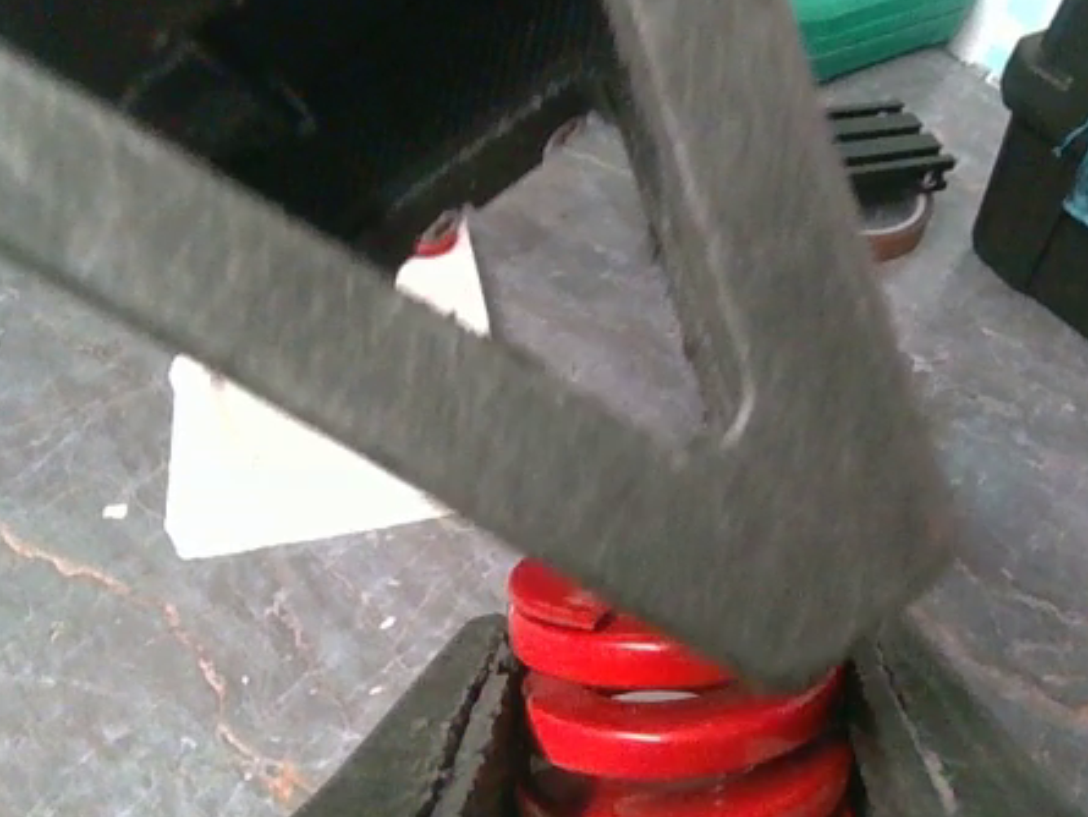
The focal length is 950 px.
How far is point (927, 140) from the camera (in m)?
0.490
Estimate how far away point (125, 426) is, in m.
0.354
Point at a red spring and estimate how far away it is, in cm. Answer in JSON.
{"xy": [685, 796], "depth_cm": 7.5}
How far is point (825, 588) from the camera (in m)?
0.060
